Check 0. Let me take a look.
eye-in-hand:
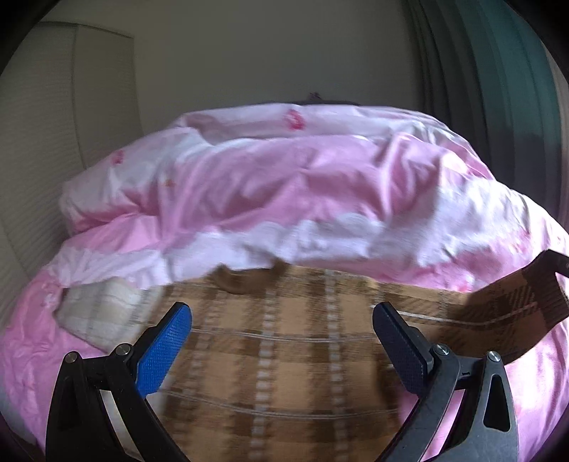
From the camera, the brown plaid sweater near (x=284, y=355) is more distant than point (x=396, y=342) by 6in.
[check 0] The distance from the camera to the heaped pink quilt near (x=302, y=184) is 15in.
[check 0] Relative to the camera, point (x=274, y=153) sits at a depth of 17in.
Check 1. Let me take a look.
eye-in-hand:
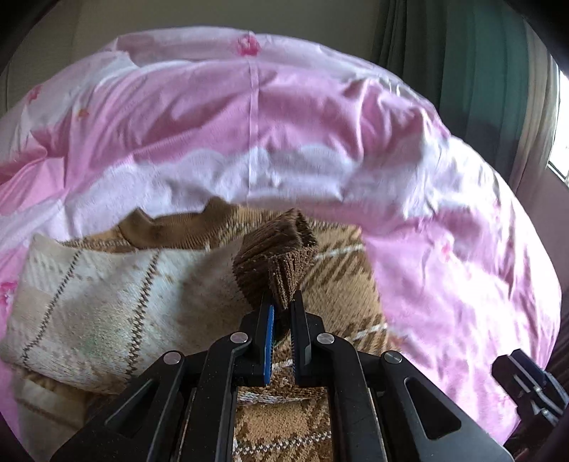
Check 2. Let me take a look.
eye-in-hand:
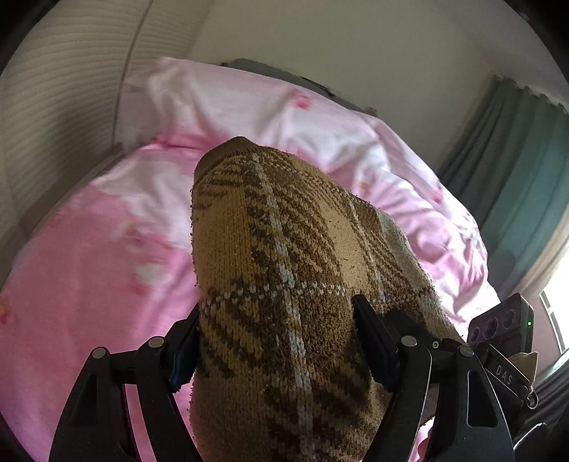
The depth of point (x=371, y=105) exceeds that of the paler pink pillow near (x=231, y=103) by 54in.
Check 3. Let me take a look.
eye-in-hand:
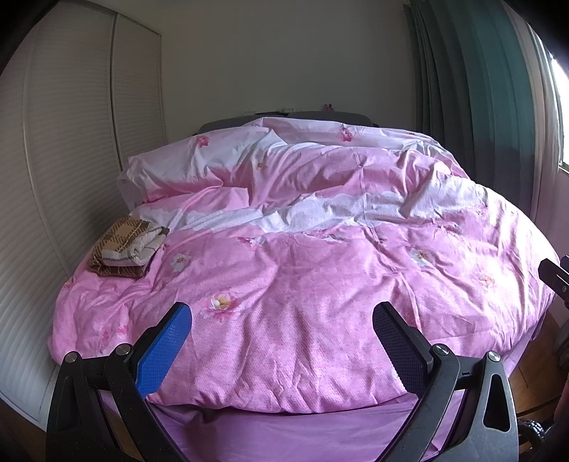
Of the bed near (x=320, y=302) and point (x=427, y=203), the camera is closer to the bed near (x=320, y=302).
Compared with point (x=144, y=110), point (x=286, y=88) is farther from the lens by 17in.
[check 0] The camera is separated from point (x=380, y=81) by 64in.
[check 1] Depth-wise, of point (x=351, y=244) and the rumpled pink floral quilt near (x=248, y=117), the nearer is point (x=351, y=244).
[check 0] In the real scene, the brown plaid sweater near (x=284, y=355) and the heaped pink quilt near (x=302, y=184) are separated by 11in, point to point.
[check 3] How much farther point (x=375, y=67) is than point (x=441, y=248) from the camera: 51in.
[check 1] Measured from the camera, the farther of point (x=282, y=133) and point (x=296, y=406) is point (x=282, y=133).
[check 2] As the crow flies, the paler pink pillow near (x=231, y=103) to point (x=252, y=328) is 20in.
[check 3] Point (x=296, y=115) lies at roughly 77in from the camera.
